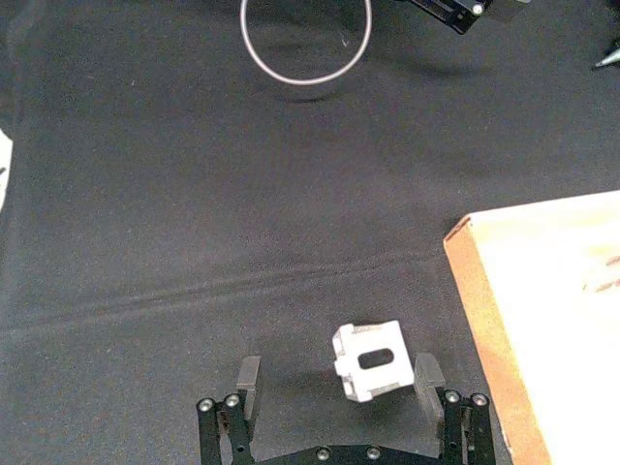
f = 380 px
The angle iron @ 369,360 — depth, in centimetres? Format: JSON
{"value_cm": 21.4}

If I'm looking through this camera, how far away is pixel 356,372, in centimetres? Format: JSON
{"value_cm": 17.7}

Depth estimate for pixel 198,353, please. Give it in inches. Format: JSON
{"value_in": 8.3}

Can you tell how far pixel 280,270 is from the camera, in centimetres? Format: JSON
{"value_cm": 23.1}

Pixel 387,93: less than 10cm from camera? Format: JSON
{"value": false}

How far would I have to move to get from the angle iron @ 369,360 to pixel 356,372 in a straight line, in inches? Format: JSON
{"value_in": 1.5}

